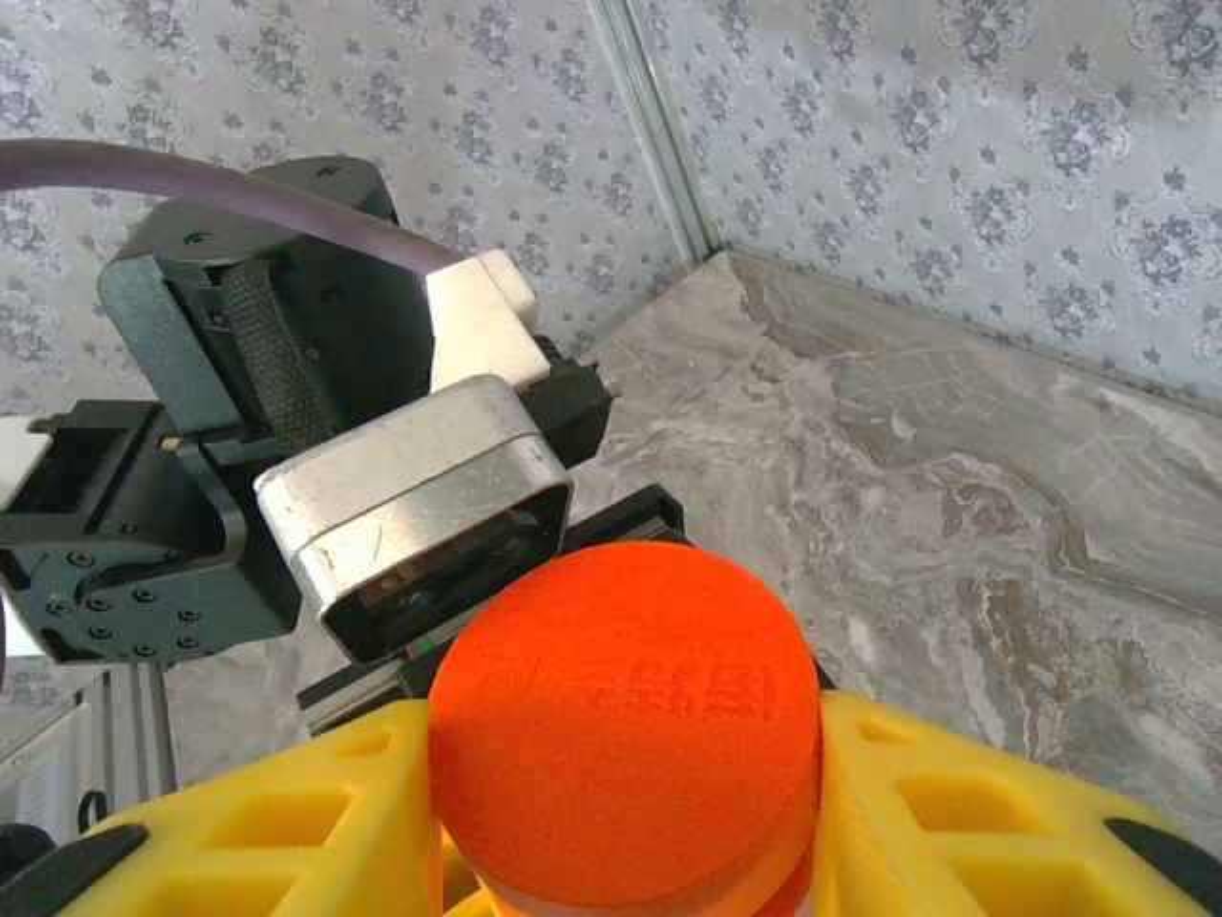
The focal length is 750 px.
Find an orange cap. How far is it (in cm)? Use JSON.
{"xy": [625, 715], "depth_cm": 8.3}
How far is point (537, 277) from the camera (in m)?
0.80
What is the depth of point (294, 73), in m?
0.60
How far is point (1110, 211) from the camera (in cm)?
45.7
